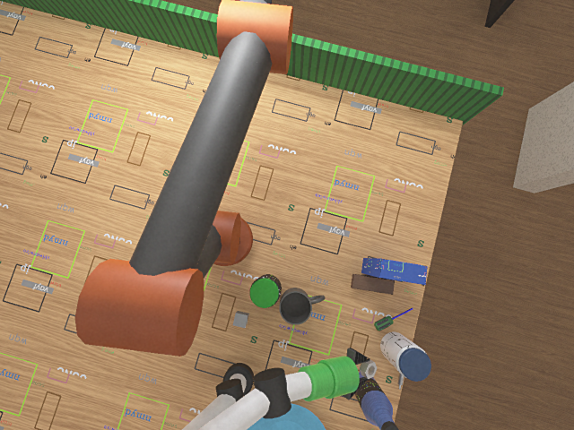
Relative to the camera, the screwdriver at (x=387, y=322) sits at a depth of 31.8 inches.
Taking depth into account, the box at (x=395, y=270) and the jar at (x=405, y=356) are 7.1 inches apart.
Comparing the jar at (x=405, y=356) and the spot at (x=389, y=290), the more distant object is the spot at (x=389, y=290).
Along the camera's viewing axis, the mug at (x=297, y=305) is 32.8 inches out.
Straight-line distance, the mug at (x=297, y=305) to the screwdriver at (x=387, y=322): 8.8 inches.
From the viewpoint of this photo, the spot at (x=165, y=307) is 14.0 inches away.
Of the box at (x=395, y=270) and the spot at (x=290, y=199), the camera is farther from the spot at (x=290, y=199).
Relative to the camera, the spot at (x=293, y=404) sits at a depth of 31.2 inches.
